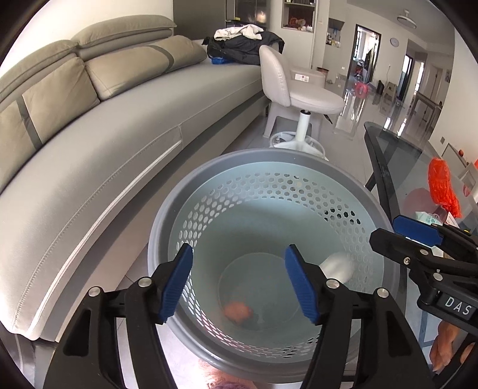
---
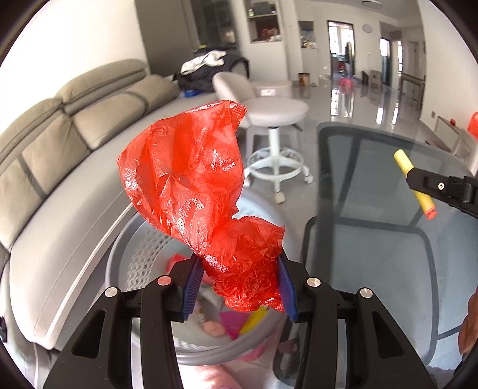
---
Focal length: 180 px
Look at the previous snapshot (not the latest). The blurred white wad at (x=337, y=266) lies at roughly 9.3 inches from the camera.
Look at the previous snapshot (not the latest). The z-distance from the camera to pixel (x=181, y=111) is 15.1 inches.
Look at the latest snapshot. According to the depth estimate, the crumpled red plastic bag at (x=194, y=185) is 3.9 inches from the camera.
